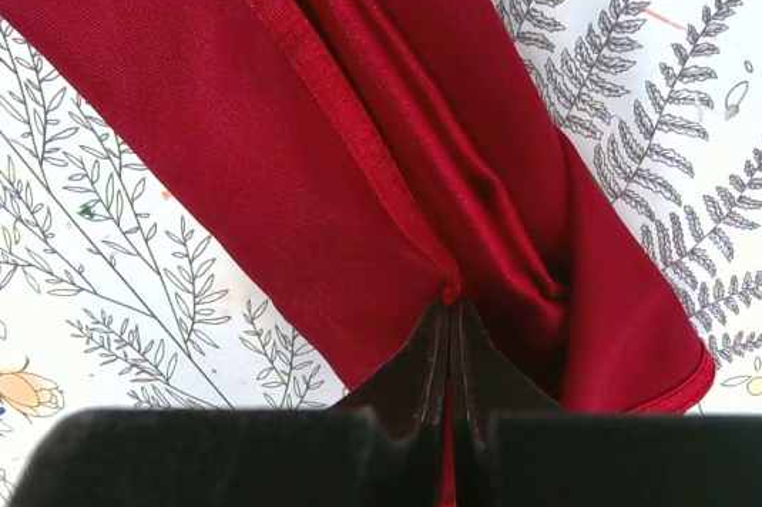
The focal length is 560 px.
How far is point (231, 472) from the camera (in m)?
0.032
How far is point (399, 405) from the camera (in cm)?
8.0
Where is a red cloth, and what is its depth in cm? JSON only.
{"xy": [324, 87], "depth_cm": 12.6}
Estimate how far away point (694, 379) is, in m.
0.159
